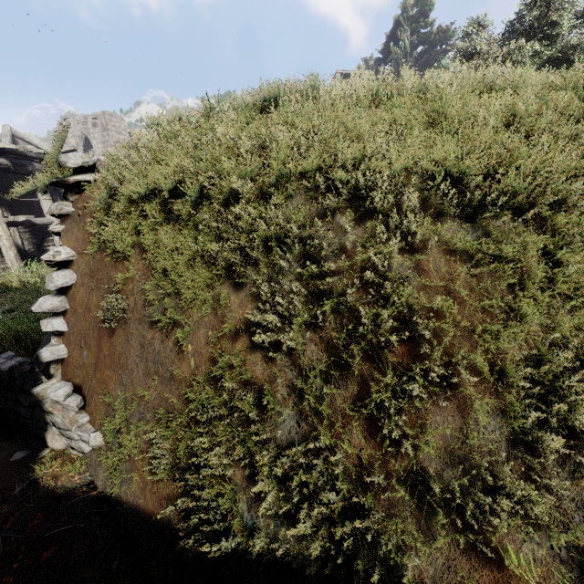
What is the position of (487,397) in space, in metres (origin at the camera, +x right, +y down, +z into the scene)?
(1.03, 0.55, 1.53)

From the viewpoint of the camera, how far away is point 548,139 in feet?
5.45

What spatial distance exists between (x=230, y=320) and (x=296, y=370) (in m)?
0.61

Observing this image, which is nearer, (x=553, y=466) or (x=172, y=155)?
(x=553, y=466)

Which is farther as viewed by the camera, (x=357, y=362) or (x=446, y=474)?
(x=357, y=362)

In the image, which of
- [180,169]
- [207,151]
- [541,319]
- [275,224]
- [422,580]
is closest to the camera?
[422,580]

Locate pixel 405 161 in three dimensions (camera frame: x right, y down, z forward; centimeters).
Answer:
(75, -86, 192)

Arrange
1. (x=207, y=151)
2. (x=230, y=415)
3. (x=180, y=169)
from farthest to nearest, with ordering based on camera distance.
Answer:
1. (x=180, y=169)
2. (x=207, y=151)
3. (x=230, y=415)

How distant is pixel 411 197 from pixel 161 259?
6.98 feet

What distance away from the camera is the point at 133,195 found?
263 cm

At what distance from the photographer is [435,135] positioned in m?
1.90

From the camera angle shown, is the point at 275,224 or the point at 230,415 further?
the point at 275,224

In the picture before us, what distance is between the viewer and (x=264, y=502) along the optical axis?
1577 millimetres

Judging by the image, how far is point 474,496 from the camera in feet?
4.56

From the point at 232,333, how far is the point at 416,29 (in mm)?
39471

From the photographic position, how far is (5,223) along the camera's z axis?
1060 cm

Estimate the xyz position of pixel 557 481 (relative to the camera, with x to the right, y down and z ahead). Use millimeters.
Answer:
(1194, 850, 1311)

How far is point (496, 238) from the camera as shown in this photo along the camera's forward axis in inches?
68.1

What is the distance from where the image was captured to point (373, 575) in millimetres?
1300

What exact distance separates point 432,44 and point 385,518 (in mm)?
39101

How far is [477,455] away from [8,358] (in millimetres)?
4476

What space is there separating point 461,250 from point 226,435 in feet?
5.96

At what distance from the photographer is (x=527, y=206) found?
169 centimetres
